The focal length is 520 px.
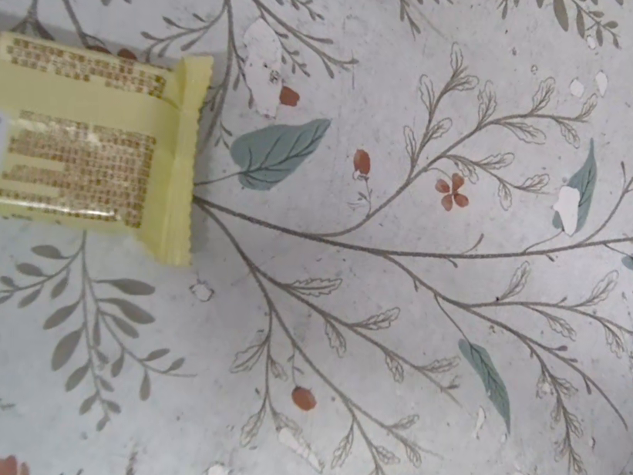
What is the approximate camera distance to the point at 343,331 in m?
0.160

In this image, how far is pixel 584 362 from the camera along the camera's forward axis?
17.4cm

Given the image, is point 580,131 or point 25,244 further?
point 580,131

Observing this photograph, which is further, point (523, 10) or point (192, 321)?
point (523, 10)

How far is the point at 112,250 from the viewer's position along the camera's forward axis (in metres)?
0.151

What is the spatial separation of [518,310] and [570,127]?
66mm

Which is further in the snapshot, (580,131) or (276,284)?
(580,131)

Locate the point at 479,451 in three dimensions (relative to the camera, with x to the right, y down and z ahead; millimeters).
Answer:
(54, 67, 165)

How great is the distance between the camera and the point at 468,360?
16.7cm

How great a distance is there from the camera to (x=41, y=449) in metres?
0.146

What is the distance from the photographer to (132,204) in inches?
5.47

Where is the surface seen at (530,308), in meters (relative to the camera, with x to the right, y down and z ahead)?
(0.075, 0.023, 0.172)

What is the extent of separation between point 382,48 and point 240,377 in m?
0.106

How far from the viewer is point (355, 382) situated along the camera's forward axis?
16.0cm

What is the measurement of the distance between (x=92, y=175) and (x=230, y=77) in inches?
1.88

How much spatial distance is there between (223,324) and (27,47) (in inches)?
3.19

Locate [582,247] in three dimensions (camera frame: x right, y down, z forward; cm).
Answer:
(9.7, 0.4, 17.7)

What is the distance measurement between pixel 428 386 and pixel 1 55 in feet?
0.467

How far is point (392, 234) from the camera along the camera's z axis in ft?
0.541

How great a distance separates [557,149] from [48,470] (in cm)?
18.1

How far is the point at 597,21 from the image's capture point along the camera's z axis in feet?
0.601
